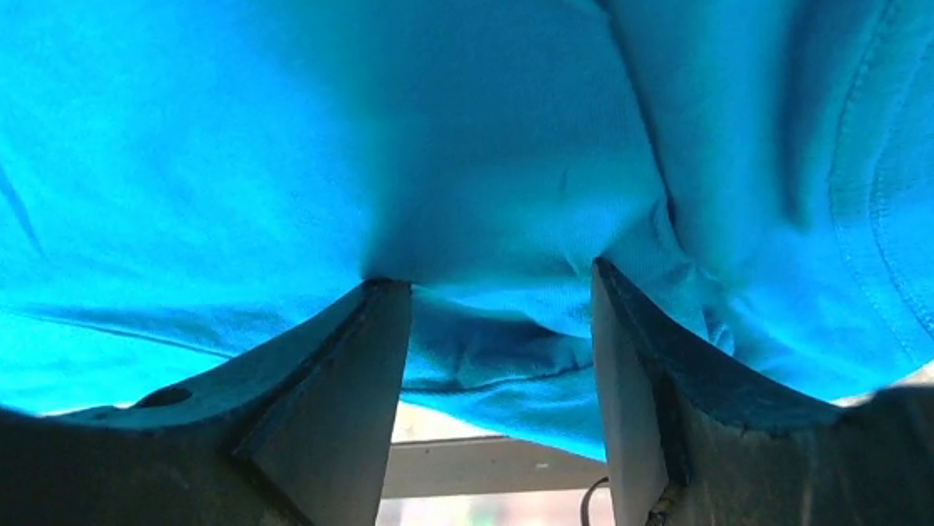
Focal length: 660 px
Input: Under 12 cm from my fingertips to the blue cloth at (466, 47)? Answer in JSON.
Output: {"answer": true}
